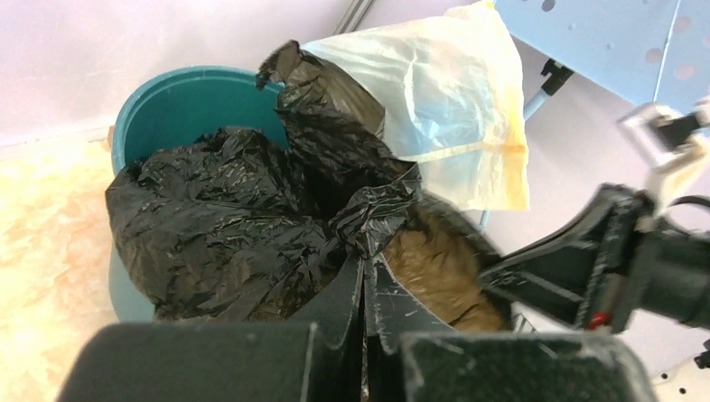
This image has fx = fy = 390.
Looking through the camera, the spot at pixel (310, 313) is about 86 mm away.
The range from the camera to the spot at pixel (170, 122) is 369 mm.
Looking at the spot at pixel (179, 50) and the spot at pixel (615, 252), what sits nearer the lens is the spot at pixel (615, 252).
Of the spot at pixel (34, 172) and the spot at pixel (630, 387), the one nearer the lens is the spot at pixel (630, 387).
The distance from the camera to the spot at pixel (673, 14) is 495 mm.
